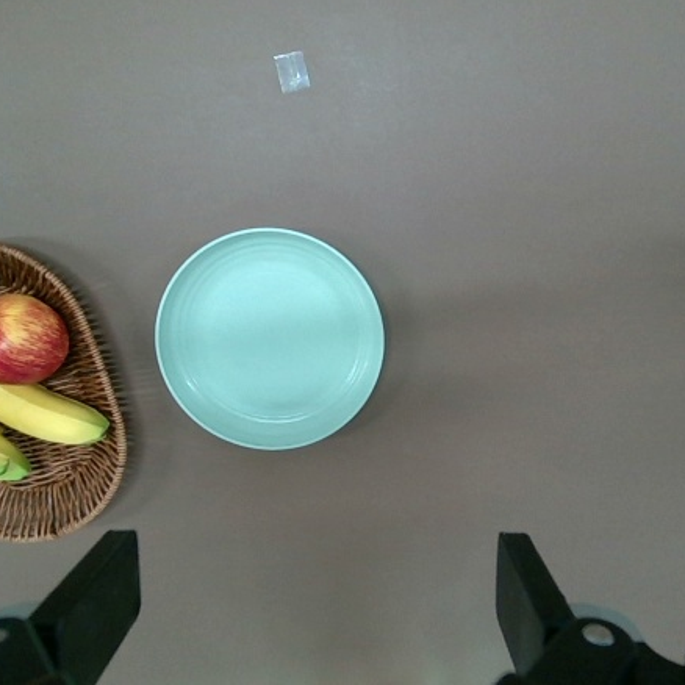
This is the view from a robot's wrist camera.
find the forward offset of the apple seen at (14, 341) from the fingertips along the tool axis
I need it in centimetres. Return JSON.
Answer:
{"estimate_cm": 30.4}
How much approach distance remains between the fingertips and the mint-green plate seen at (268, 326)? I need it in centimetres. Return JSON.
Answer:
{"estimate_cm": 38.0}
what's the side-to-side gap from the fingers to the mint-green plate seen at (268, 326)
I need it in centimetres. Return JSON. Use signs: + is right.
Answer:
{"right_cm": -7.1}
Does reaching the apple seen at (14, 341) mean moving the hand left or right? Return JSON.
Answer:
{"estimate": "left"}
